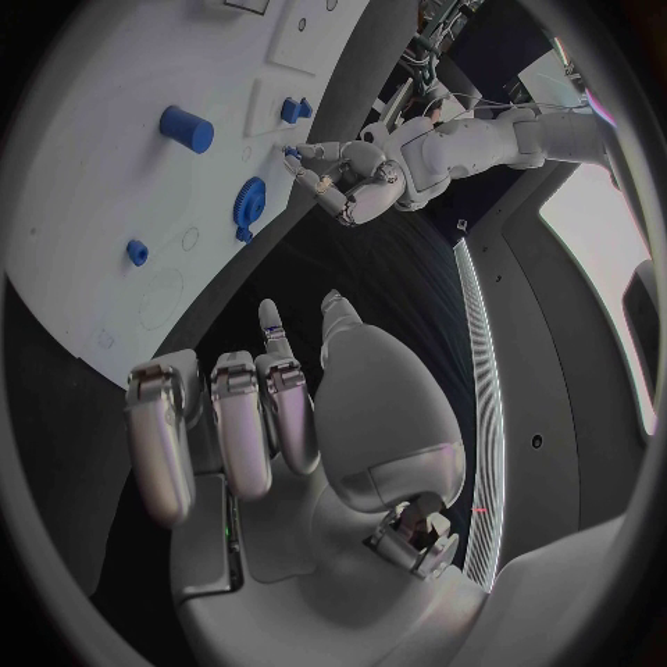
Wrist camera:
what is distance of the point at 300,225 to the camera
(in centimeters)
=> 98.4 cm
Compute the depth of the point at 396,302 in camera coordinates. (in centimeters)
=> 112.3 cm
What's the depth of the point at 373,254 in this frame? (in centimeters)
=> 119.4 cm
Which object lies further away from the lens, the point at 175,203 or the point at 353,253?
=> the point at 353,253
The point at 317,231 vs the point at 193,305, which is nearer the lens?
=> the point at 193,305
Any idea how far the point at 353,253 is from the point at 300,225? (in centimeters)
=> 34.6 cm
From the point at 317,231, how far is the point at 373,254? (in centimeters)
=> 40.2 cm
